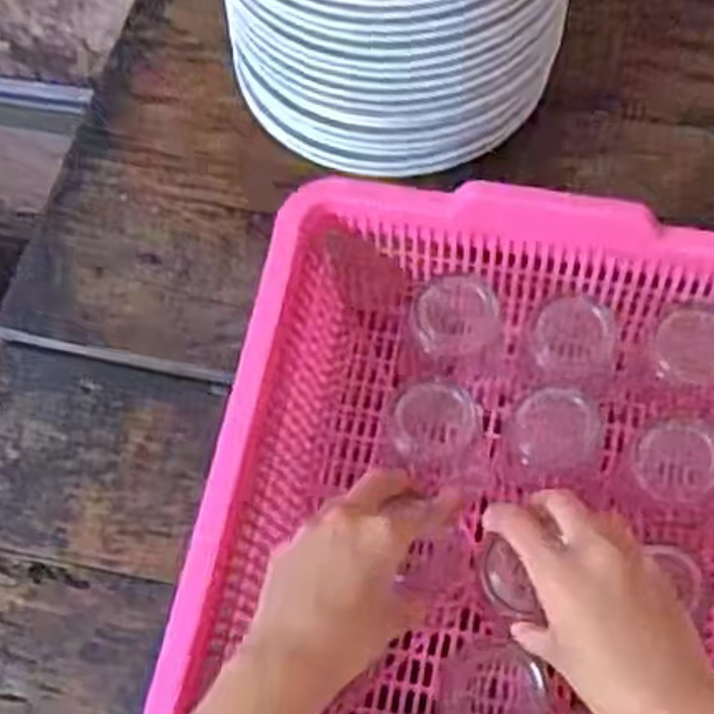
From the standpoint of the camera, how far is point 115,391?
0.71 meters

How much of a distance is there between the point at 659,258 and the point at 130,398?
1.200ft

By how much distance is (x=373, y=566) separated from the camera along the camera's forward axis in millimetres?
459

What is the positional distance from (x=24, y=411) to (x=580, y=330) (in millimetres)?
383

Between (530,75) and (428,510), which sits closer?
(428,510)

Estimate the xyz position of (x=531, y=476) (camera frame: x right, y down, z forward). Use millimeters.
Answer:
(97, 67, 552)

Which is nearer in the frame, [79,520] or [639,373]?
[639,373]

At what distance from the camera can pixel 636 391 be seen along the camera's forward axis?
559 mm

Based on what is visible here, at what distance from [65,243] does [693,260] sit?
0.45 metres

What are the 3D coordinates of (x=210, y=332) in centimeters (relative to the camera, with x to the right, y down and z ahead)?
(-10.3, -1.7, 72.1)

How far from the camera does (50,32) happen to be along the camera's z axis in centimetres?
144.8

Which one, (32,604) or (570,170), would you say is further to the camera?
(570,170)

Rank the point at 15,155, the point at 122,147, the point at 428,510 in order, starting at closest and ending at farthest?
the point at 428,510, the point at 122,147, the point at 15,155

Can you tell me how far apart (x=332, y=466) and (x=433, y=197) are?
0.619ft

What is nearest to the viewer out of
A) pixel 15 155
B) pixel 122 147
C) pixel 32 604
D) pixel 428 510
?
pixel 428 510

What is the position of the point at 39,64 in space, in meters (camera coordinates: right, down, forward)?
(-0.456, -0.419, 1.519)

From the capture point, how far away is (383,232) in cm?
59.8

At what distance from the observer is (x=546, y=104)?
774 millimetres

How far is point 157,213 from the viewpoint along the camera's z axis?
774mm

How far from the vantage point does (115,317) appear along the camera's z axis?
2.386ft

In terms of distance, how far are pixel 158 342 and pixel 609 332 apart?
0.32 m

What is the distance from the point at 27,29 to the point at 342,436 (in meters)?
1.04

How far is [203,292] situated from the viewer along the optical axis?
2.421 feet
